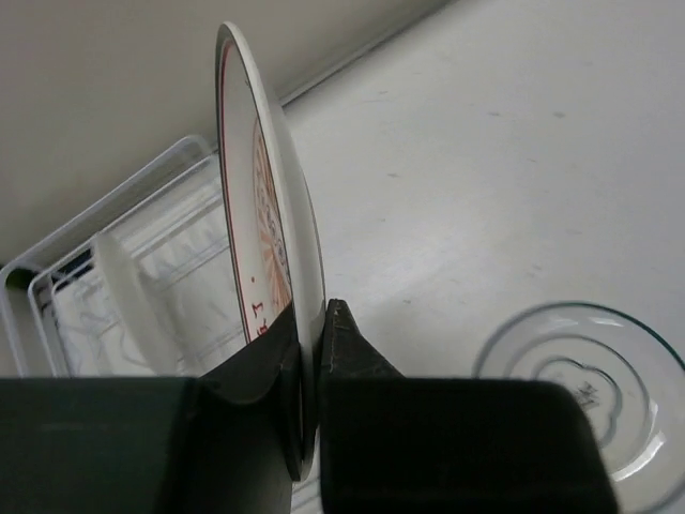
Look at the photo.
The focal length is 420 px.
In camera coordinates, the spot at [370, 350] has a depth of 9.5 cm.
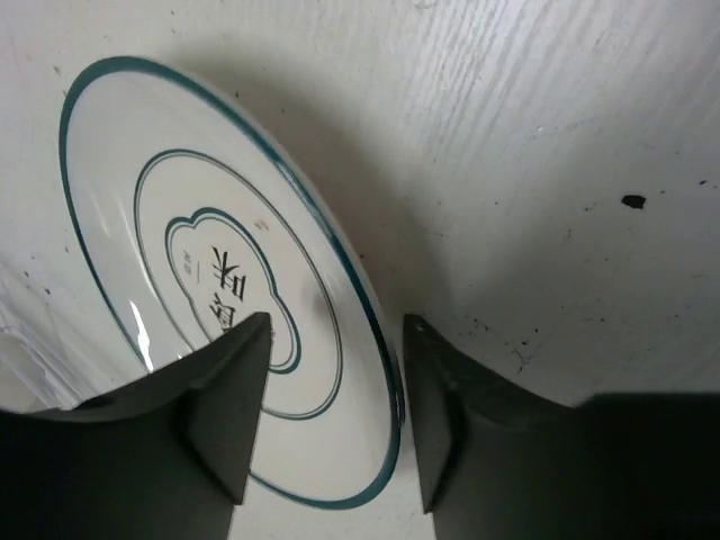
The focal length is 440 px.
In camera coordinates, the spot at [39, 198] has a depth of 29.9 cm.
